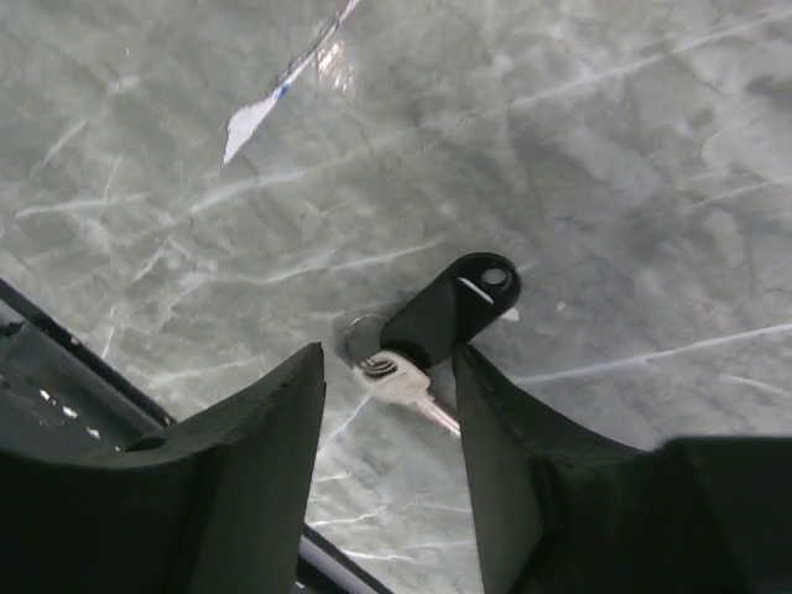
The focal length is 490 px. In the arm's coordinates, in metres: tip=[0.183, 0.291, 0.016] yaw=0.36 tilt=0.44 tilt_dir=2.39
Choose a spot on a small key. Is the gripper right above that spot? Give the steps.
Small key: pixel (386, 374)
Going straight down, the gripper lands at: (388, 354)
Offset right in the image ≈ 0.000 m
Offset up in the image ≈ -0.006 m
Image right, in the arm's axes = (cos(yaw), sin(yaw)) = (cos(0.36), sin(0.36)) = (0.936, 0.352)
Image up, in the arm's axes = (-sin(yaw), cos(yaw)) = (-0.352, 0.936)
Move = offset right × image right + offset up × image up = 0.000 × (0.936, 0.352) + (-0.006) × (-0.352, 0.936) = (0.002, -0.006) m
New position = tip + move = (0.183, 0.291) + (0.002, -0.006) = (0.185, 0.285) m
Length of the move = √(0.002² + (-0.006)²) = 0.006 m
Lined up (within 0.02 m)? 0.006 < 0.02, so yes
